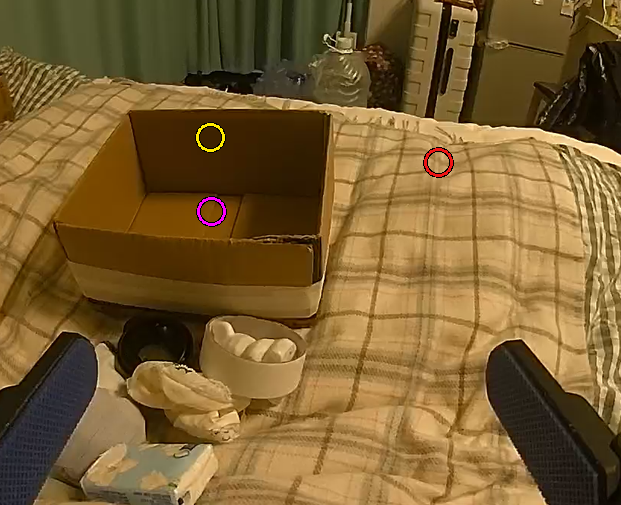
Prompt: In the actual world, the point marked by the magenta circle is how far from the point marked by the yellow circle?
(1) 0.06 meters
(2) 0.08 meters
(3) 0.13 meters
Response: 2

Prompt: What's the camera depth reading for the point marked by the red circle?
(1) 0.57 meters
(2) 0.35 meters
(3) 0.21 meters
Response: 1

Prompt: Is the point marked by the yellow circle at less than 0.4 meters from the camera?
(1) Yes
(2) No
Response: 2

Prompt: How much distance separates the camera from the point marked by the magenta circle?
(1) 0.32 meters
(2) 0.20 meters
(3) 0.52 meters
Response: 3

